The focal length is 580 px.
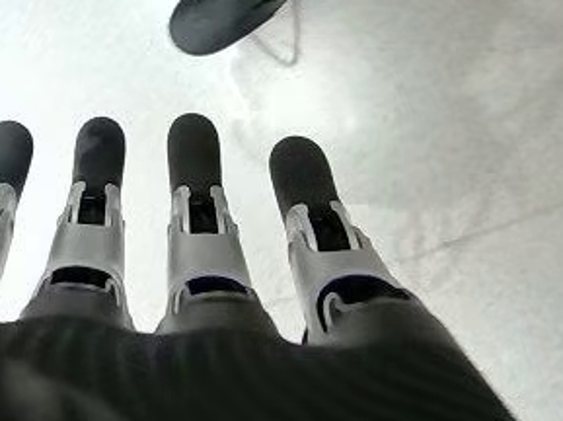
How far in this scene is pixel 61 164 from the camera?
0.611 metres

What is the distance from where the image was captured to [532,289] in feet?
2.147

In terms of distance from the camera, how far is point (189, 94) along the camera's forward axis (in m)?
0.593

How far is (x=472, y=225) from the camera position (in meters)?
0.635

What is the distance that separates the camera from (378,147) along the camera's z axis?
0.610 metres

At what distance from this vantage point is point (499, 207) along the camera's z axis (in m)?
0.629

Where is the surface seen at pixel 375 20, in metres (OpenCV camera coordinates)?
(0.084, -0.176, 0.571)

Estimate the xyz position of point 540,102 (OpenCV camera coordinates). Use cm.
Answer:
(22.0, -9.9, 60.1)

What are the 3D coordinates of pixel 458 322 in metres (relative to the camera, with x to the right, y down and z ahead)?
(0.163, 0.106, 0.665)

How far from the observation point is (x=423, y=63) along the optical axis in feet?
1.920

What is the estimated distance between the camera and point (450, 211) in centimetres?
63.1

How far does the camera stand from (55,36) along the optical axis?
1.857 ft

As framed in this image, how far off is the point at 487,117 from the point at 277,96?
0.603 feet

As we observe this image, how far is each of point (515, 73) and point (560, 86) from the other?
3.8cm

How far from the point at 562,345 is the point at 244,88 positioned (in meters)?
0.385

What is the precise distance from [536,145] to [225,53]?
288 millimetres
